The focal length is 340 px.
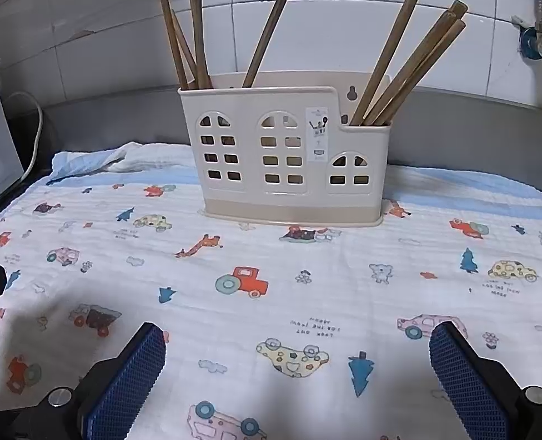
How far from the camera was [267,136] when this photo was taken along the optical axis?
0.297 metres

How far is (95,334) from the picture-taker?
248mm

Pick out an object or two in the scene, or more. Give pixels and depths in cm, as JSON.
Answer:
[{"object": "cartoon-print cloth", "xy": [324, 298], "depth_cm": 26.5}, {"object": "cream utensil holder", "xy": [284, 157], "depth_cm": 30.7}]

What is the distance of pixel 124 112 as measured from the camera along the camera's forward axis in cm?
46.4

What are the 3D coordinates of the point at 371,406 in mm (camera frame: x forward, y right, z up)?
(187, 62, -118)

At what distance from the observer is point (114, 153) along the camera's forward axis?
0.482 metres

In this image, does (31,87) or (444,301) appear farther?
(31,87)

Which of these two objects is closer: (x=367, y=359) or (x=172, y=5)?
(x=367, y=359)

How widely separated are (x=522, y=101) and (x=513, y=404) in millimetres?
447

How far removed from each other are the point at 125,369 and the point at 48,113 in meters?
0.595

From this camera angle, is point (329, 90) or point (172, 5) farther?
point (172, 5)

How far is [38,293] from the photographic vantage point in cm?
28.8

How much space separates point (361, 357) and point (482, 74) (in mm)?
372

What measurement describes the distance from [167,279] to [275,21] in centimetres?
23.6

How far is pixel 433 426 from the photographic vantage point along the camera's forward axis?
0.167 meters

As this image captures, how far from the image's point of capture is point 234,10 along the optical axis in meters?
0.376

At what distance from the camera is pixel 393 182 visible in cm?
39.6

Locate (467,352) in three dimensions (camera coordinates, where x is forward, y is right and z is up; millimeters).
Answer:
(83, 57, -39)
